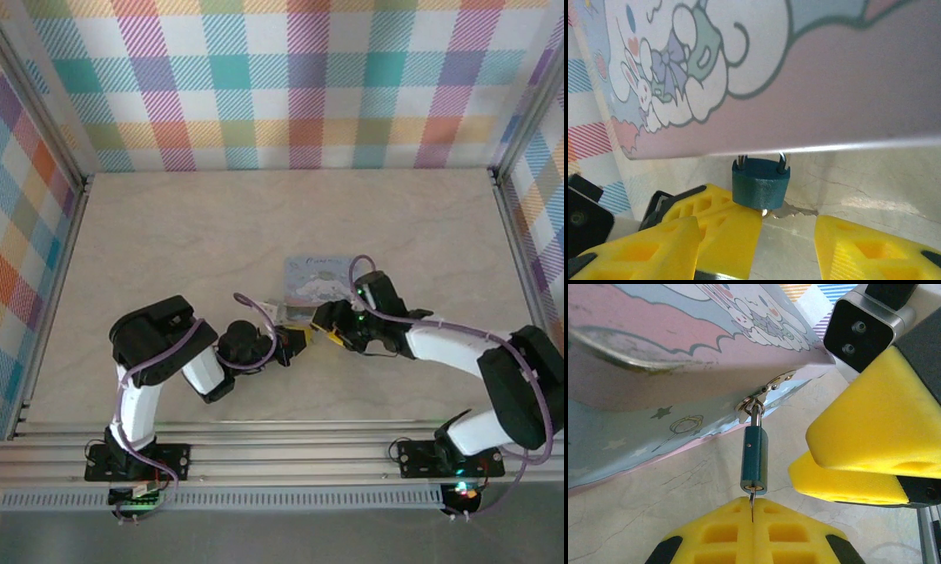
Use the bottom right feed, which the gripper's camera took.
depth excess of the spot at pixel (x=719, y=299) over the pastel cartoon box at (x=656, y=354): 3.7 cm.
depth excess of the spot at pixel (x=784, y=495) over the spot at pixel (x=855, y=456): 9.4 cm.
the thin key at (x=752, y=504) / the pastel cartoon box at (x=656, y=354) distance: 6.1 cm.
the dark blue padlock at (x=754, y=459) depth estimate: 9.2 cm.
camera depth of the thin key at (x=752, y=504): 8.3 cm.
